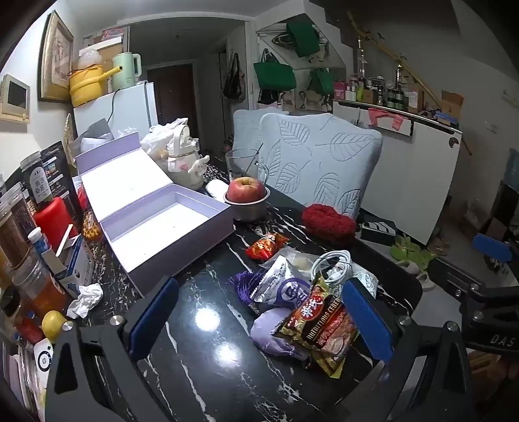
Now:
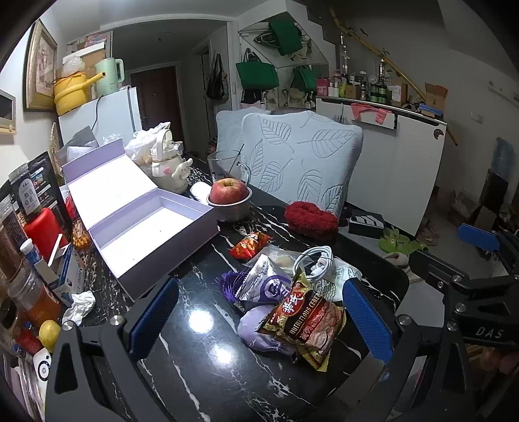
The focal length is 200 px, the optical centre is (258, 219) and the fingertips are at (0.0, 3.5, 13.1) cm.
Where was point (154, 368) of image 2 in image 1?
[160, 367]
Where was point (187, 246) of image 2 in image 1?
[201, 244]
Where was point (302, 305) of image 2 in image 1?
[321, 309]
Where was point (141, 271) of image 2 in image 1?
[152, 266]
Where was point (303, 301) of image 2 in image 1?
[322, 305]
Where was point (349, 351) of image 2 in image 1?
[361, 357]
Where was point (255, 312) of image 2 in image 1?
[270, 314]
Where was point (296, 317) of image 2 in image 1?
[315, 322]
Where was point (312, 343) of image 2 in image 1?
[329, 349]
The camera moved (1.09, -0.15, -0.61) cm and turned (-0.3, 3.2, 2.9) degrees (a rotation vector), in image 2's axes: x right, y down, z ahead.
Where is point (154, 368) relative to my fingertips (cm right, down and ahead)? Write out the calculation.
In image 1: (160, 367)
Lens distortion: too large to triangulate
Estimated depth ≈ 17.1 cm
Right of the camera ≈ -13.0 cm
Down from the camera ≈ 18.6 cm
From the fingertips = (right, down, depth) − fingertips = (-13.0, 18.6, 17.1) − (0.0, 3.5, 13.1) = (-13.0, 15.1, 4.0) cm
Would closing now pinch that exact spot? no
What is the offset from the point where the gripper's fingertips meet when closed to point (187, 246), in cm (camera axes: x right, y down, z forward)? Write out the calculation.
In image 1: (201, 244)
Lens distortion: small
With the camera's turn undone = (201, 244) rotated by (0.3, -3.2, -2.9) degrees = (190, 247)
Shift in x = 190 − 187 = 3 px, too small to triangulate
Estimated depth ≈ 33.2 cm
Right of the camera ≈ -12.5 cm
Down from the camera ≈ 4.8 cm
From the fingertips = (right, down, depth) − fingertips = (-12.5, 4.8, 33.2) − (0.0, 3.5, 13.1) = (-12.5, 1.3, 20.1) cm
Would closing now pinch that exact spot? no
